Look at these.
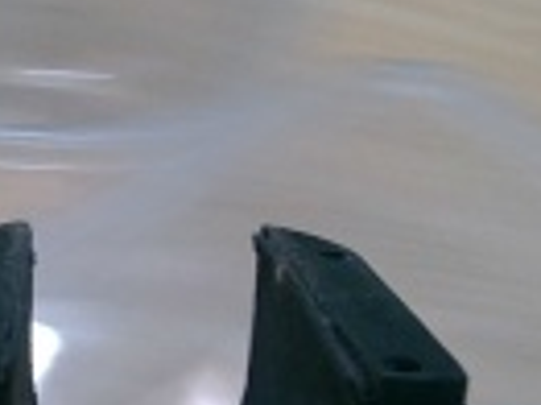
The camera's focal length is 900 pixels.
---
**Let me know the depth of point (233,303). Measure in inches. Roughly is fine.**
The depth is 9 in.

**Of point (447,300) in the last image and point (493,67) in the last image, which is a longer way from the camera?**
Point (493,67) in the last image is the farther one.

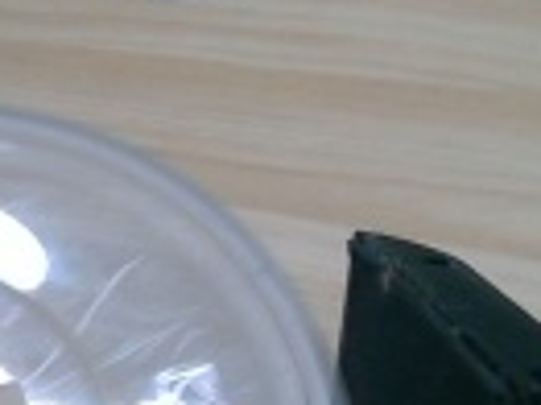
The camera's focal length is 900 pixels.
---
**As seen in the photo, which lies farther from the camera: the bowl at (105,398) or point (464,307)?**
The bowl at (105,398) is further away.

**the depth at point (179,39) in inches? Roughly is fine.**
Approximately 10 in.

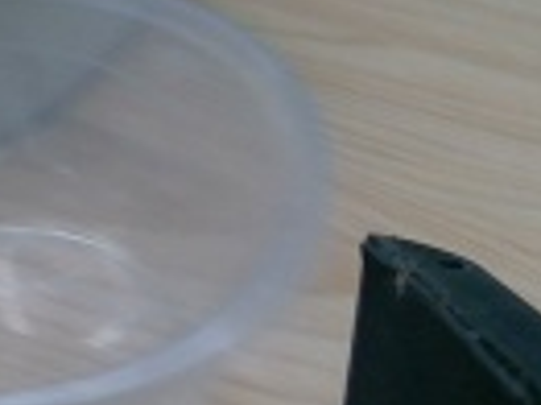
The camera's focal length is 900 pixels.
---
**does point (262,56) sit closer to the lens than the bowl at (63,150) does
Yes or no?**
yes

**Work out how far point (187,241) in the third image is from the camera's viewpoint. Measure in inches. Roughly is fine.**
Around 9 in.

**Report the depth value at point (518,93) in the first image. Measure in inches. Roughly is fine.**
I'd say 13 in.

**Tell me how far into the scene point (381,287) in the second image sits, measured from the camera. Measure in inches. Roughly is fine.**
Roughly 4 in from the viewpoint.

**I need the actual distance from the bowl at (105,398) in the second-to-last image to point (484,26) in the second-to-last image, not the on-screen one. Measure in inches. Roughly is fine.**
About 6 in.

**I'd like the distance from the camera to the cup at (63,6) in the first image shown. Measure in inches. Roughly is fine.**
About 12 in.

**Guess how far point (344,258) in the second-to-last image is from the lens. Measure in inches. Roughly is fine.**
I'd say 8 in.

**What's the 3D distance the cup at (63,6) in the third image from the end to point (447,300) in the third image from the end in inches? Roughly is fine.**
Close to 7 in.

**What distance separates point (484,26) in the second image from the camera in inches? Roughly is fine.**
Somewhere near 10 in.

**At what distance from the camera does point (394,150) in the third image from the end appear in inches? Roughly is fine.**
It's about 11 in away.

